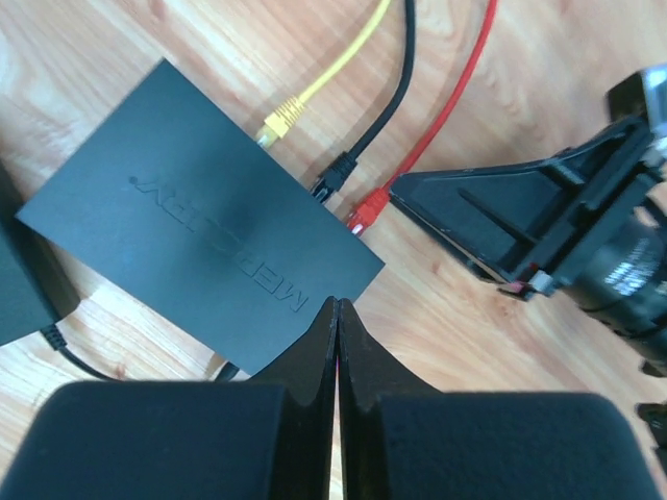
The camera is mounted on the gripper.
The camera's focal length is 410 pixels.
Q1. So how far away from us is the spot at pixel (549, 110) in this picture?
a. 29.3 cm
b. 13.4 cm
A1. a

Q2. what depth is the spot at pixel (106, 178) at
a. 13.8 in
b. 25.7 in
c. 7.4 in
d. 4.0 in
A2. c

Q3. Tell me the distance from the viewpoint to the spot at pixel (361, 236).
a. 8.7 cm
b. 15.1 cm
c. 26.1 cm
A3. c

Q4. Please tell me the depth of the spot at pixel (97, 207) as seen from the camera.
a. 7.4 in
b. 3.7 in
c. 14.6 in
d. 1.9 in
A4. a

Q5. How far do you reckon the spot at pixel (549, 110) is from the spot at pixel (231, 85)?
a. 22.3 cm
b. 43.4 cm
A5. a

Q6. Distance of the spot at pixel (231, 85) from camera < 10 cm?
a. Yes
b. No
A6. b

